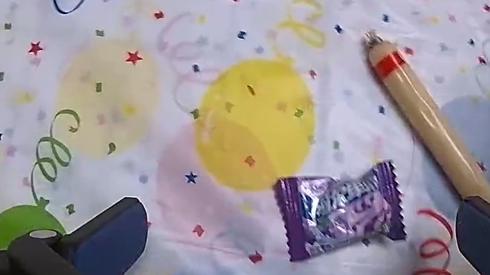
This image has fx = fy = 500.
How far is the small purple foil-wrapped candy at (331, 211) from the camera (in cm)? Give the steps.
Real size: about 4.2 cm
Opposite edges: (283, 222), (400, 197)
Apparent size = sqrt((400 - 283)^2 + (222 - 197)^2) = 120 px
Depth = focal length * real size / apparent size = 500 * 4.2 / 120 = 17.5 cm
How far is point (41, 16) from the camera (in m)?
0.180
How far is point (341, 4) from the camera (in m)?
0.206
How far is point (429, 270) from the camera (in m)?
0.170
